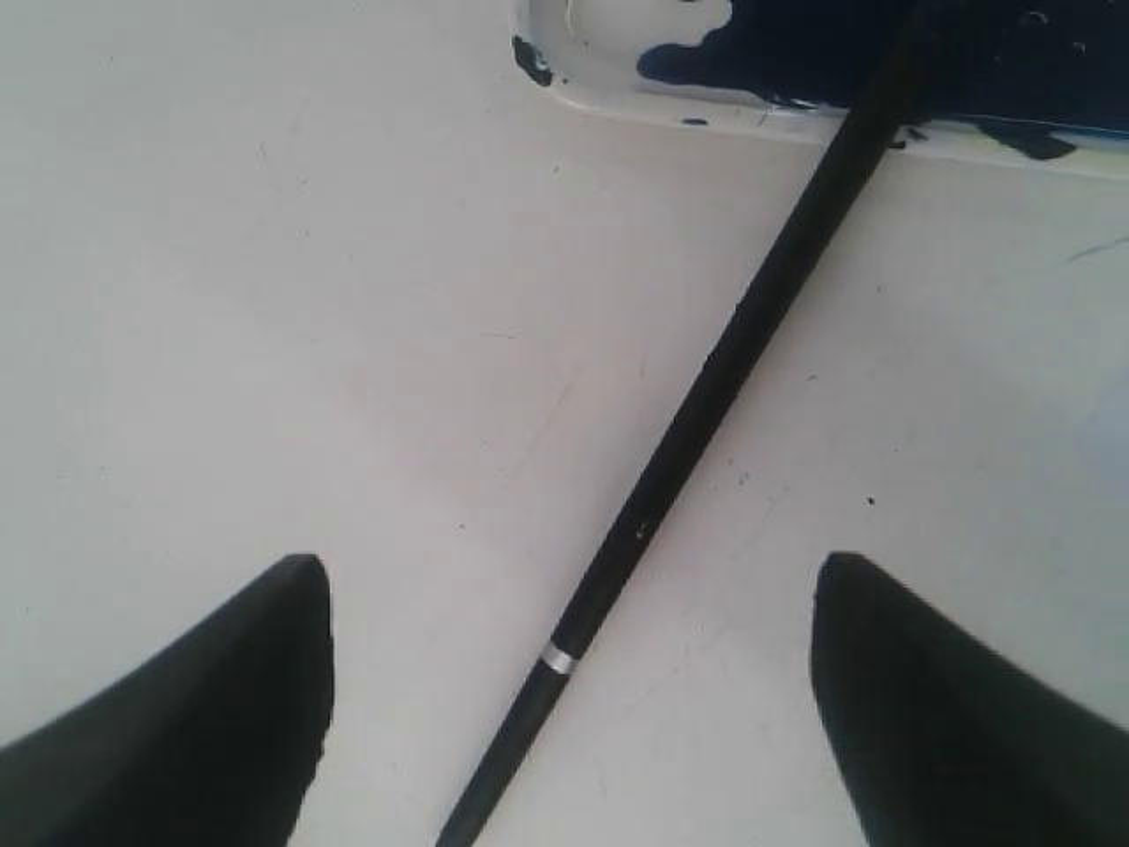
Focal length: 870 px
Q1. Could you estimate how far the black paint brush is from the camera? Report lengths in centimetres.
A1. ~23.8 cm

